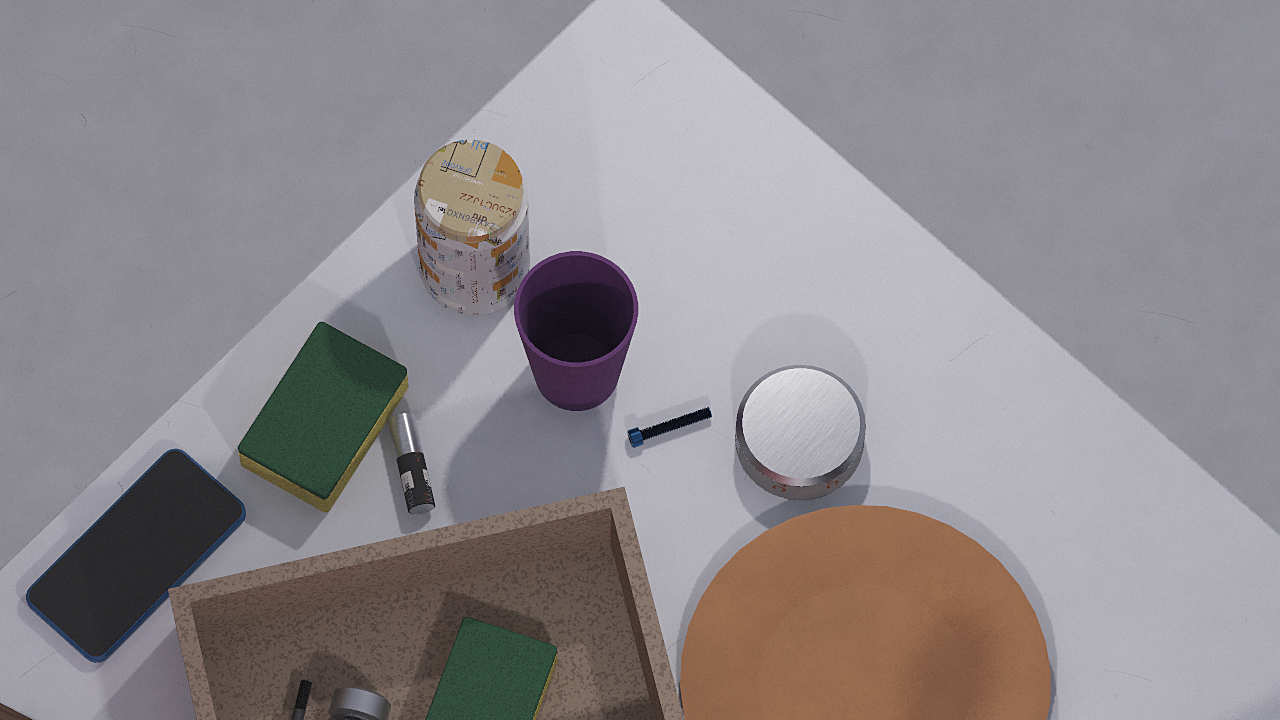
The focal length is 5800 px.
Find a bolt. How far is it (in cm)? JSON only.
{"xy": [666, 426], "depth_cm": 381.8}
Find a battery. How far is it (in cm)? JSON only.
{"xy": [411, 463], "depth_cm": 379.8}
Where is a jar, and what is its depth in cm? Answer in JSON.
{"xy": [472, 227], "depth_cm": 373.0}
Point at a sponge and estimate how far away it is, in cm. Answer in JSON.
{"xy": [323, 416], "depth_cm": 379.5}
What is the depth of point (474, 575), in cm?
378.7
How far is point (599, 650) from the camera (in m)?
3.769
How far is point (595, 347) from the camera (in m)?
3.844
